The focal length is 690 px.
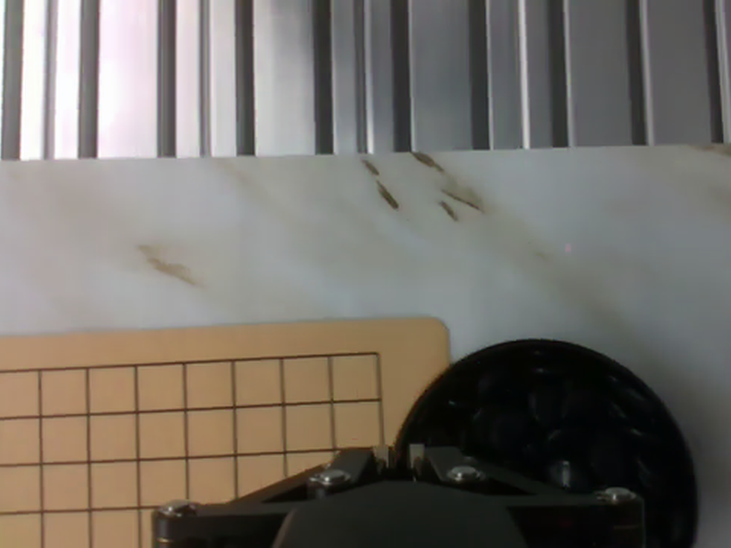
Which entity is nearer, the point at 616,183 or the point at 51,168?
the point at 616,183

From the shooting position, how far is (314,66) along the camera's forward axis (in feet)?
1.163

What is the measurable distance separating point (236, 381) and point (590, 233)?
18.9 cm

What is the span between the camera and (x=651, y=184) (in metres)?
0.335

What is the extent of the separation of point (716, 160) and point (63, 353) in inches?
13.24

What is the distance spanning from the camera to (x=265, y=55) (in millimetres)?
357

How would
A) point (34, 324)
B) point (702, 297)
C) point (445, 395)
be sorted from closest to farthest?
point (445, 395) → point (702, 297) → point (34, 324)

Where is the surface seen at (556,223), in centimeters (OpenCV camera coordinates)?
(9.5, -2.5, 33.7)

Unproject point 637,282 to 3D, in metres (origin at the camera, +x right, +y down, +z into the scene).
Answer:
(0.134, 0.004, 0.331)

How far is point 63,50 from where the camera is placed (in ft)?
1.197

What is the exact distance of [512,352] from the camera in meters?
0.292

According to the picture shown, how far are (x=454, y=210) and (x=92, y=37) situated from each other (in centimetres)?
20.7

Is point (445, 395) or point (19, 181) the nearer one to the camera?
point (445, 395)

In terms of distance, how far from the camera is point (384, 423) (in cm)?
33.4

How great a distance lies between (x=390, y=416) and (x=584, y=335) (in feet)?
0.336

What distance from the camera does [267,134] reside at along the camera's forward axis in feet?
1.159

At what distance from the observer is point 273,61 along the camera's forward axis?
356 mm

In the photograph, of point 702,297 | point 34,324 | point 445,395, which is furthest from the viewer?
point 34,324

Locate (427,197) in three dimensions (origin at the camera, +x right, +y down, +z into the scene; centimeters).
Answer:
(3.1, -3.9, 34.3)

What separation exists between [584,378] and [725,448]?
93 mm

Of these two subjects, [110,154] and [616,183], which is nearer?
[616,183]

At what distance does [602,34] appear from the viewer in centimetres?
34.4

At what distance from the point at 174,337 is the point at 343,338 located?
83mm
